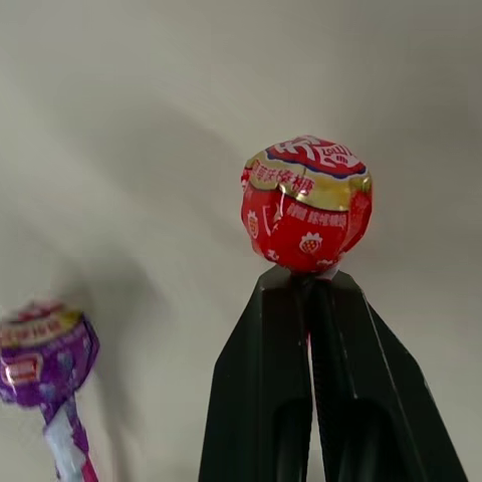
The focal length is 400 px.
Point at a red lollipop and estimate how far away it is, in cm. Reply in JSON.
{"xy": [307, 205], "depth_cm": 7.6}
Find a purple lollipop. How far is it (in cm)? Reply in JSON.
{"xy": [39, 352], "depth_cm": 12.0}
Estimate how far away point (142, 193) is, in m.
0.119
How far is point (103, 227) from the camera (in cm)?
12.4
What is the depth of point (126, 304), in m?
0.128
